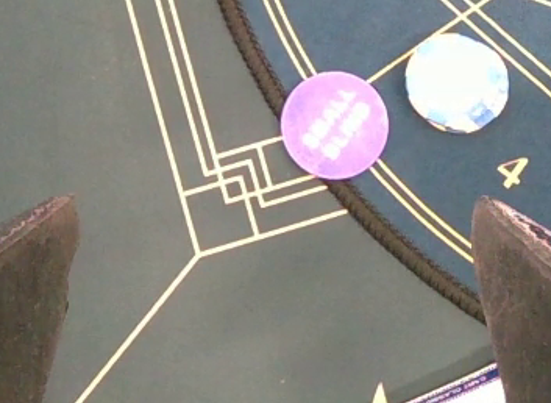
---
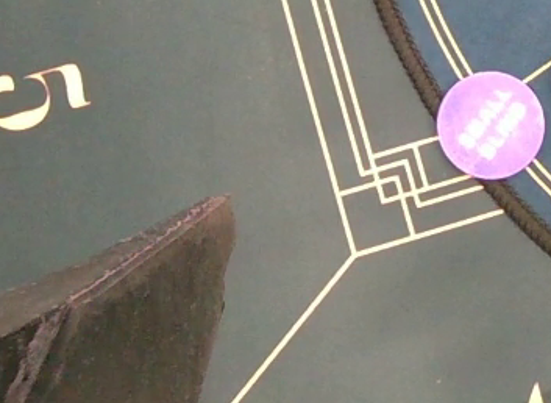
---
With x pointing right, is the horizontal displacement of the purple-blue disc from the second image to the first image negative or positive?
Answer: Negative
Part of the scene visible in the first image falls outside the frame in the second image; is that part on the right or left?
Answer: Right
